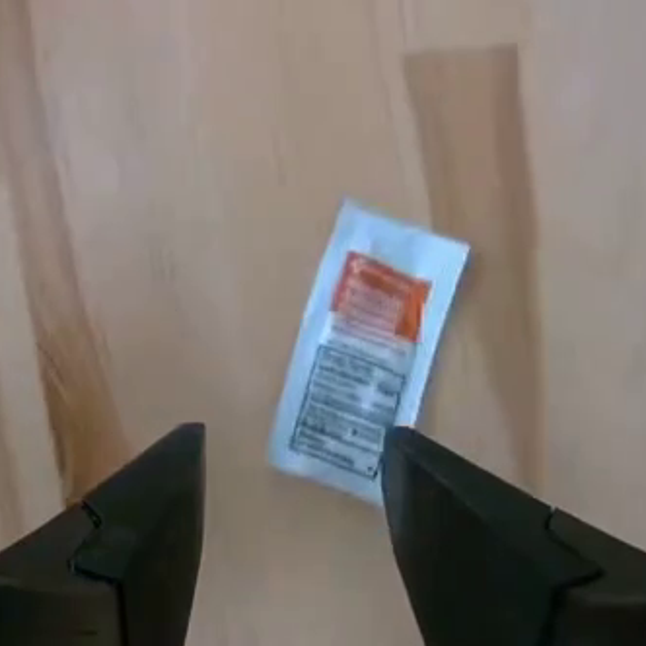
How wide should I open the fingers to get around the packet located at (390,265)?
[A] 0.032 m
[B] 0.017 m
[A]
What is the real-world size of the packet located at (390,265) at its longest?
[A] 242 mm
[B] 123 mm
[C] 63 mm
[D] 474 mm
[C]
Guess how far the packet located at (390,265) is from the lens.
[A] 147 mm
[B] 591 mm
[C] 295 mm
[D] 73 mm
[A]
